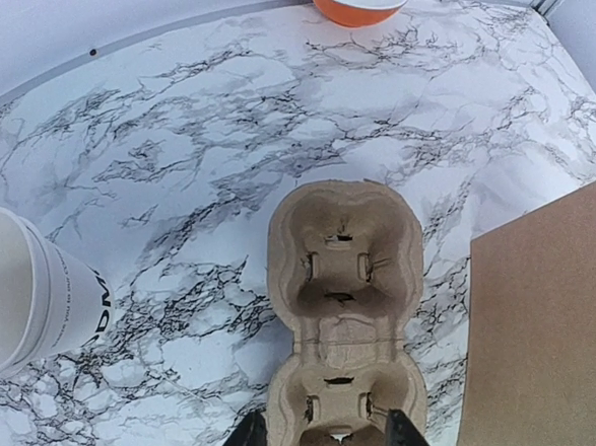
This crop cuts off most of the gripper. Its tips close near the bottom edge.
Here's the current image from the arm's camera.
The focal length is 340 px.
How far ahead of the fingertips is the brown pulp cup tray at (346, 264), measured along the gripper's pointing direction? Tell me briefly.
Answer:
I'd say 17.1 cm.
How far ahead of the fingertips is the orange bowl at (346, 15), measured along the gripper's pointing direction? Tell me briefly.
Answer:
I'd say 31.5 cm.
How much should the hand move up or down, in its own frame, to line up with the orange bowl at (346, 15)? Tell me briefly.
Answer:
18.3 cm up in the tool frame.
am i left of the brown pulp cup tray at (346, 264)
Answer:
Yes
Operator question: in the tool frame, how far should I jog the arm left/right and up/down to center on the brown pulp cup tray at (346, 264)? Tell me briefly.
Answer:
Move the gripper 1.7 cm right and 3.4 cm down.
